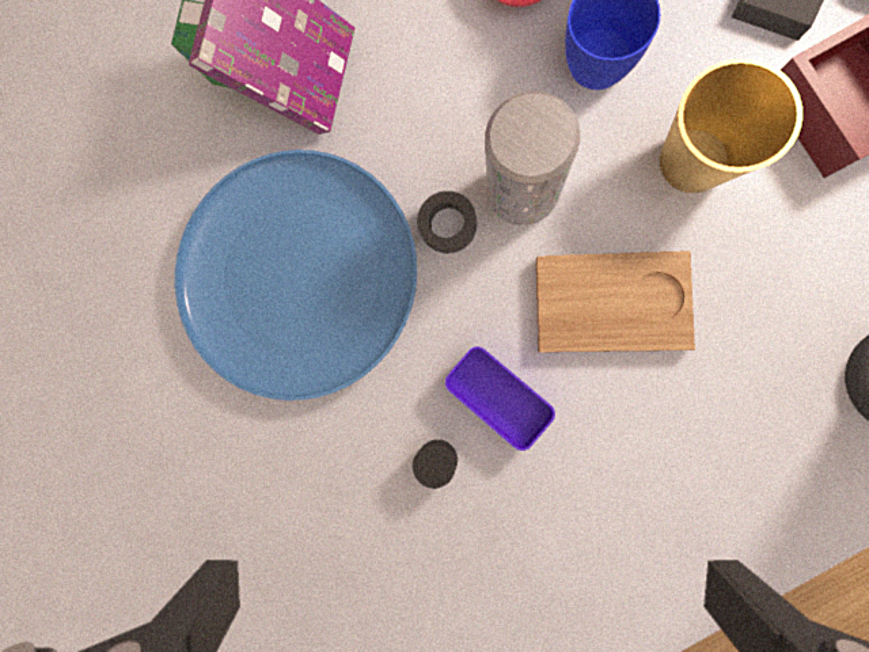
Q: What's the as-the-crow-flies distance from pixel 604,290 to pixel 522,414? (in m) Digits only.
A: 0.132
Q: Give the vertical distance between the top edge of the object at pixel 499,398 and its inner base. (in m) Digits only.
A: 0.025
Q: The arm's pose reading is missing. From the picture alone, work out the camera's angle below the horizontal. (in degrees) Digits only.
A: 82
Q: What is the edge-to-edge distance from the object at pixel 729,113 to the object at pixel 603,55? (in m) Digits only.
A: 0.051
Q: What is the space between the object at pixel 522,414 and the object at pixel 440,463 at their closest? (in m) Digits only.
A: 0.038
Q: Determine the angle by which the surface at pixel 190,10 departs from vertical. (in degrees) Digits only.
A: 90
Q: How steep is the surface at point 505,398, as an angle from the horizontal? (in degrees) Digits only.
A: 0
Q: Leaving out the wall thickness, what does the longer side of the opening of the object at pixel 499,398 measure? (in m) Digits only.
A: 0.089
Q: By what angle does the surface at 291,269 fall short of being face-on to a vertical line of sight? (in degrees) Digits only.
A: 0
